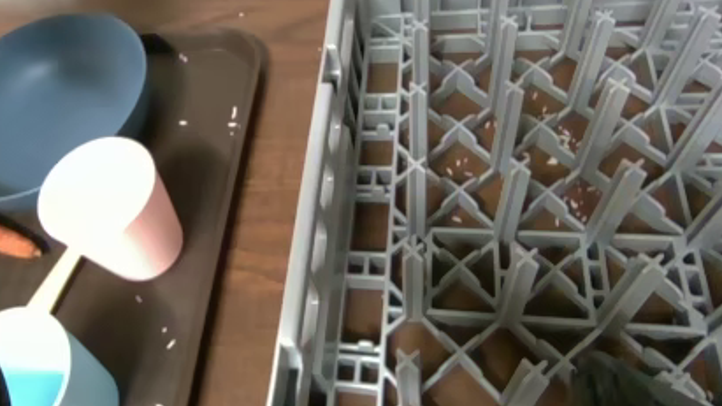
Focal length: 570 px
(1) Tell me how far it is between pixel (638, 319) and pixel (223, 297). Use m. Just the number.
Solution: 0.250
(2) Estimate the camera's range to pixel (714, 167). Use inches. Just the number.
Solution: 15.1
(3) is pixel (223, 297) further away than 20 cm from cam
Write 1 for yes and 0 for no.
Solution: 1
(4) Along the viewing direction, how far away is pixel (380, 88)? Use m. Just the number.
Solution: 0.454
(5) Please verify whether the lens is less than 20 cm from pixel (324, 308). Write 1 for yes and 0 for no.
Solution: 0
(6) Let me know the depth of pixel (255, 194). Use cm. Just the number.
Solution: 42.2
